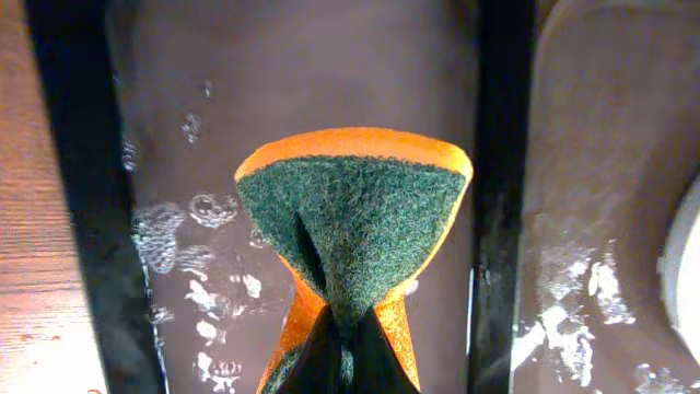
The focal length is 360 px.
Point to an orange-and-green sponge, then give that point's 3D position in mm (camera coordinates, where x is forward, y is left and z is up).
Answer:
(352,236), at (83, 0, -9)

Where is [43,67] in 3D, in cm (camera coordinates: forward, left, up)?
(13.6, 11.9, 5.0)

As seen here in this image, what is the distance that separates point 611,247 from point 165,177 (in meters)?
0.248

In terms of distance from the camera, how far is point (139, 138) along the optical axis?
0.174 meters

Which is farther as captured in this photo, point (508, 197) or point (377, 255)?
point (508, 197)

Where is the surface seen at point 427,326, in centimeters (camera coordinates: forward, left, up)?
(20.4, -4.3, -7.4)

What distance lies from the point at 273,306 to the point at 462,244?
0.109 meters

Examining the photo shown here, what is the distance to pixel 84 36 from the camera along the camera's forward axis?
154 millimetres

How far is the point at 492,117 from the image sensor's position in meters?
0.171

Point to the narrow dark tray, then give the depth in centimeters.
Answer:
[164,252], 18.6 centimeters

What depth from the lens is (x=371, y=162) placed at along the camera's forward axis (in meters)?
0.080

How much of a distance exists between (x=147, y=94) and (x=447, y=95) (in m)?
0.147

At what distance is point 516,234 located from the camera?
165mm

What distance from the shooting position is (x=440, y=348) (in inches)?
8.17

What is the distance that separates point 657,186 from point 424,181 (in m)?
0.191

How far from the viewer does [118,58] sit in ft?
0.543

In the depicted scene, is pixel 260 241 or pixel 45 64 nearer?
pixel 45 64

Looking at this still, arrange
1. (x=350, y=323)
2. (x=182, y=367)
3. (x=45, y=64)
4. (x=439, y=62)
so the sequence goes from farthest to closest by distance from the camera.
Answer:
(x=182, y=367)
(x=439, y=62)
(x=45, y=64)
(x=350, y=323)

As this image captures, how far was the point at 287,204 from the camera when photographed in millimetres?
87
